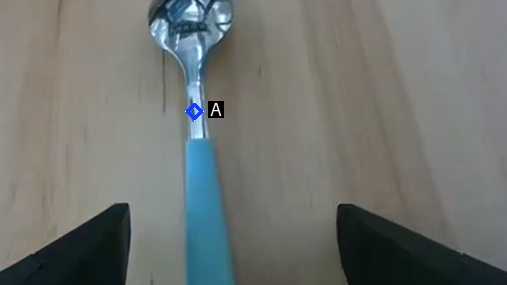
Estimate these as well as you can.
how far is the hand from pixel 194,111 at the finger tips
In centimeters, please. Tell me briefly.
It measures 3.7 centimetres.
